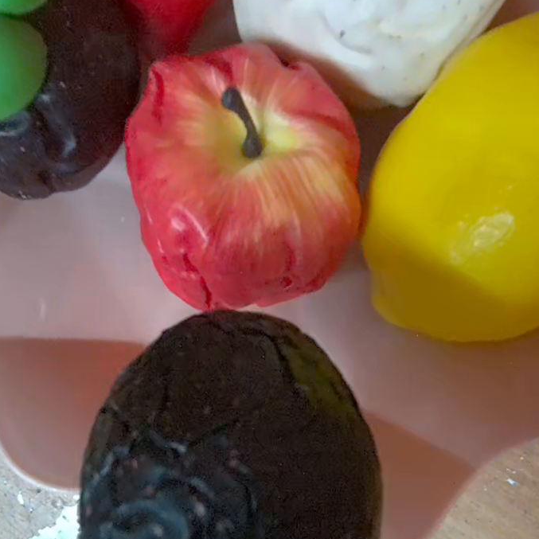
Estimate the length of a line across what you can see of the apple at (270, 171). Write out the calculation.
Real span ≈ 6.0 cm
Opposite edges: (133, 198), (360, 155)
Span in pixels = √((360 - 133)² + (198 - 155)²) = 231 px
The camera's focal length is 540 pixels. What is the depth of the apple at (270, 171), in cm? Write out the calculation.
Distance from the camera = focal length × real span / span in pixels = 540 × 6.0 / 231 = 14.0 cm
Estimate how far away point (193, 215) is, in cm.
13.3
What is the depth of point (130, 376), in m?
0.094
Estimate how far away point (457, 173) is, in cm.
12.4
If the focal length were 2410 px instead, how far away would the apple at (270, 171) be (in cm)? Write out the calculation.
Distance from the camera = focal length × real span / span in pixels = 2410 × 6.0 / 231 = 62.6 cm
